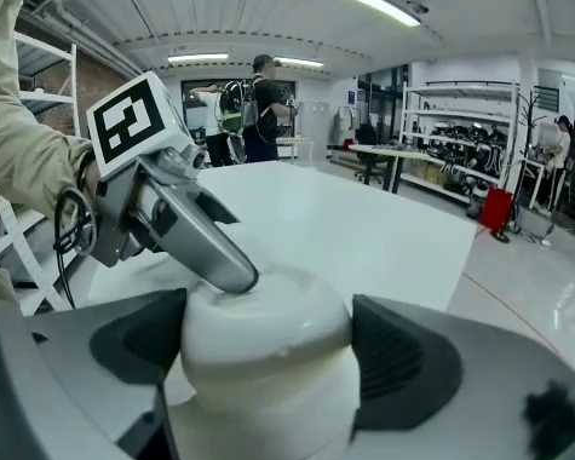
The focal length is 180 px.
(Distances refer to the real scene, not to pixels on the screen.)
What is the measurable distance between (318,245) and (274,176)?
1.252 ft

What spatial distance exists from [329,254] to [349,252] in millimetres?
27

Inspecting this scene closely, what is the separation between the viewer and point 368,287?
0.188 meters

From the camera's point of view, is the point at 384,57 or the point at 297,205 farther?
the point at 384,57

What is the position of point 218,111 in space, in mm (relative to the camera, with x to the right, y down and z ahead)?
(-897, -1551, 2001)

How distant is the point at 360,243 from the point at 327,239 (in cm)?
4.7

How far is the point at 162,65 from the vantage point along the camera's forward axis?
2.641 meters

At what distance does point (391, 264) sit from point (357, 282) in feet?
0.193

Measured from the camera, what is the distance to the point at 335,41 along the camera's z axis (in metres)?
2.478

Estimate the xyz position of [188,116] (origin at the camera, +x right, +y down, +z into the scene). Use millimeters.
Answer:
(-2618, -2973, 3858)

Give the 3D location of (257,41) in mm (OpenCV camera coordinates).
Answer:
(-477, -3467, 2319)

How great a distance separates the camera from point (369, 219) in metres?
0.318

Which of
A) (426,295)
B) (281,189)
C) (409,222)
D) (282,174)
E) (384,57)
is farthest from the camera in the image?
(384,57)

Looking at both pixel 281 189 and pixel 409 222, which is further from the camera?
pixel 281 189

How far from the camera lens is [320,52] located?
2940 mm

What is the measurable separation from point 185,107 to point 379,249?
5503 millimetres

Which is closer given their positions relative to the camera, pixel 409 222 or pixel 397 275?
pixel 397 275

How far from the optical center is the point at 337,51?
284.6cm

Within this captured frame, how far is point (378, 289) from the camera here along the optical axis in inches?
7.25

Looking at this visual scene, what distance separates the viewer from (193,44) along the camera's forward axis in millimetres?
1998

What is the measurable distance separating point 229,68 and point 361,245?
18.179 feet

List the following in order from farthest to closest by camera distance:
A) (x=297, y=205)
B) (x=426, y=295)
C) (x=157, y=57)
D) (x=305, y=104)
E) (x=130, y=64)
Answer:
(x=305, y=104)
(x=157, y=57)
(x=130, y=64)
(x=297, y=205)
(x=426, y=295)

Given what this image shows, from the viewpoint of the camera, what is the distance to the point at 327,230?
0.290 m
